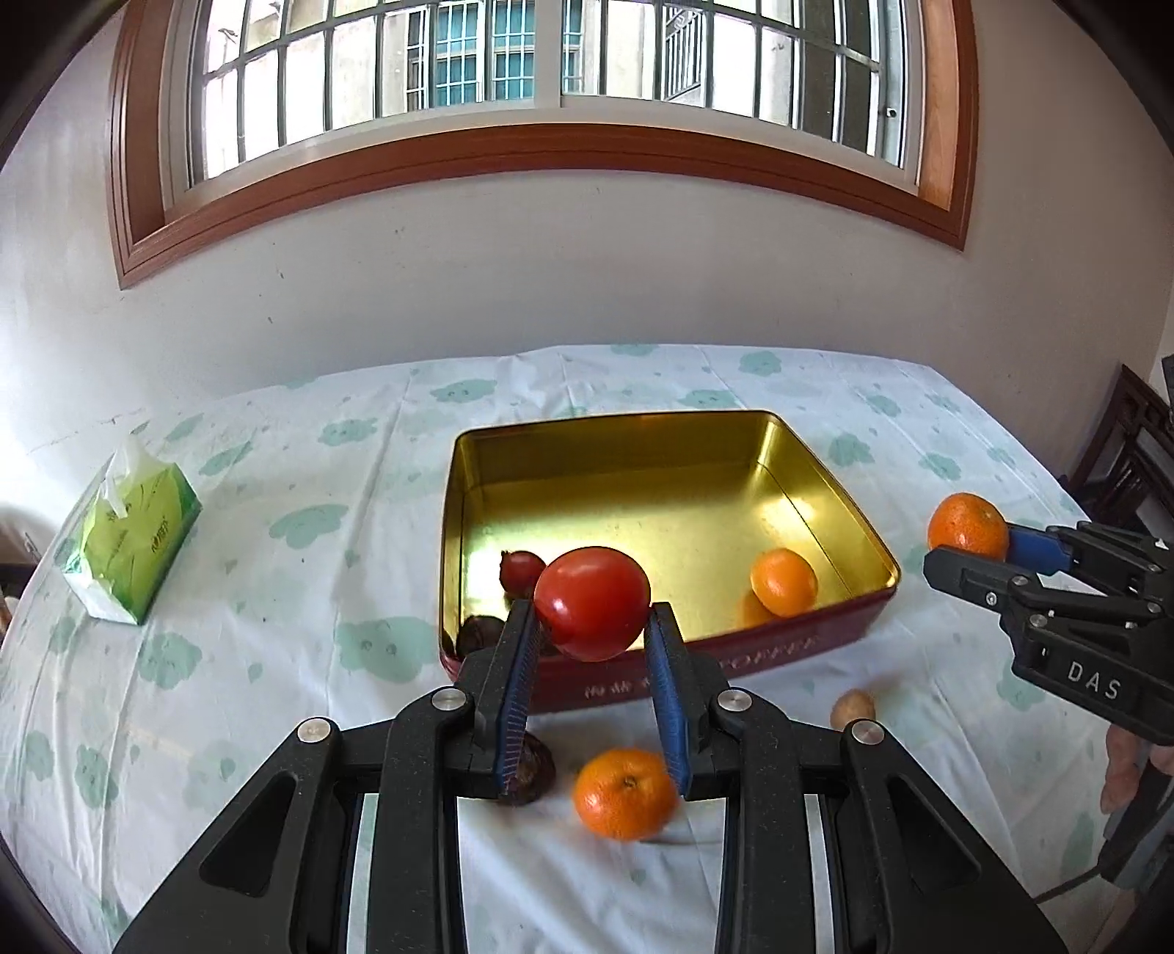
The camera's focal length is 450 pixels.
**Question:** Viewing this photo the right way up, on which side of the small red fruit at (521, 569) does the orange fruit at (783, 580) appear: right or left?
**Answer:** right

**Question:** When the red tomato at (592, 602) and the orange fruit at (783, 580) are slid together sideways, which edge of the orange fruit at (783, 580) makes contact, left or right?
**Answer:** left

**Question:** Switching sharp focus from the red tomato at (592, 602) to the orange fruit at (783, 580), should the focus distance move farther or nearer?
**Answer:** farther

